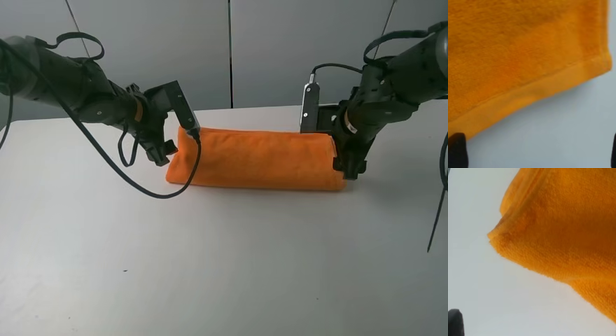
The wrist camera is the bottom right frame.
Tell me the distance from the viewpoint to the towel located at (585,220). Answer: 128 mm
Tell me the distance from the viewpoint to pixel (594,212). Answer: 126 mm
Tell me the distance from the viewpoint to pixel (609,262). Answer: 117 mm
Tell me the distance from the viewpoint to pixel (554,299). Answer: 180 mm
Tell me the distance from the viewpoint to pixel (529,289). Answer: 193 mm
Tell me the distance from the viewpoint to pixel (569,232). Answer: 129 mm
